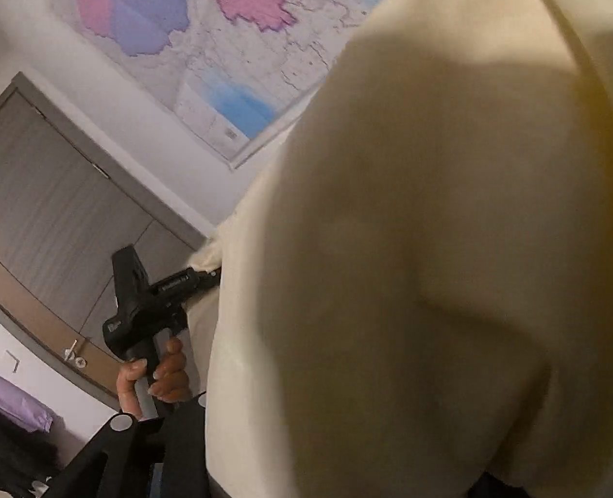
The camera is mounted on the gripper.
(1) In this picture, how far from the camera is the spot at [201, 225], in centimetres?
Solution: Around 126.8 cm
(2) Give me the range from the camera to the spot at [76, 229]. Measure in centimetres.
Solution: Around 101.3 cm
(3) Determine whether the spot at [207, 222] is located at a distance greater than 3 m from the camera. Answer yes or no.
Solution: No
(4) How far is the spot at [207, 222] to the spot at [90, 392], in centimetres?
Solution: Around 101.9 cm
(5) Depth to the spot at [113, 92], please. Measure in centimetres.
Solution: Around 56.3 cm
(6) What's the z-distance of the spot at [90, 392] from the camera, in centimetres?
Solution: Around 103.0 cm
